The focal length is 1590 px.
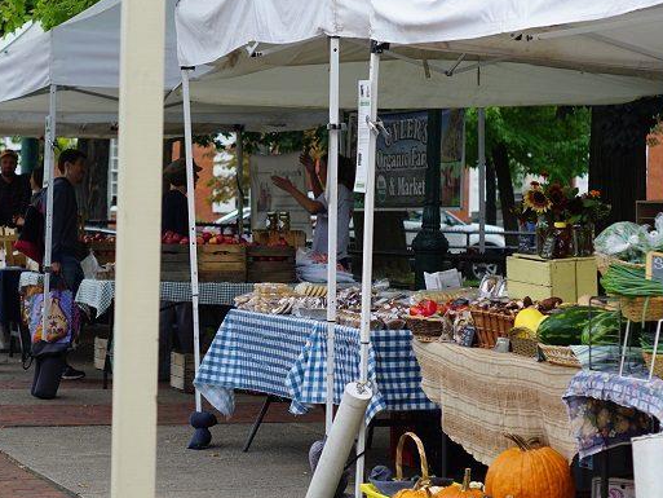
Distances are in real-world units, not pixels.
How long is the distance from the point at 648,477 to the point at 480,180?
11.1 metres

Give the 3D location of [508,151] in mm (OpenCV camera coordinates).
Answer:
(3707, -2034, 33647)

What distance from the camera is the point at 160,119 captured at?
379cm

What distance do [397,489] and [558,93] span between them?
580 cm

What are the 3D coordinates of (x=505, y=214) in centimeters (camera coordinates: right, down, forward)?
(372, -75, 3429)

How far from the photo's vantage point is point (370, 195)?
26.1 feet

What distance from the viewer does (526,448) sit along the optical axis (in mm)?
7288

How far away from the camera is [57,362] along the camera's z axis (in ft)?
43.4

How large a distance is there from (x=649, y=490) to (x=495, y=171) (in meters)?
30.4

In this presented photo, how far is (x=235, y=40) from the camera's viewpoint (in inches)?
370

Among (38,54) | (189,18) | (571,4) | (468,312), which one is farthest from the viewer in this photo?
(38,54)

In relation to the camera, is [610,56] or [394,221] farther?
[394,221]

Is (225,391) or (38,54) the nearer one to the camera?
(225,391)

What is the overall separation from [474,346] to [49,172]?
6.27 m

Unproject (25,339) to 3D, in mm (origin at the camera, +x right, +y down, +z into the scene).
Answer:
(-3021, 894, 15592)

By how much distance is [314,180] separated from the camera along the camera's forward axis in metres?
14.3

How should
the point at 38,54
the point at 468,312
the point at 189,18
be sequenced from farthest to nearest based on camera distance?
the point at 38,54 > the point at 189,18 > the point at 468,312

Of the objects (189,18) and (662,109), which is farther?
(662,109)

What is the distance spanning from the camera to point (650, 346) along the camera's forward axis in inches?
254

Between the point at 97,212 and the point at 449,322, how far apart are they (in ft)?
72.7

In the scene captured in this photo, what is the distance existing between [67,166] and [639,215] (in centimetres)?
588

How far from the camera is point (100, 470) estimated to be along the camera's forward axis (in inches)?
379

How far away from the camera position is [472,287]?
10083 mm
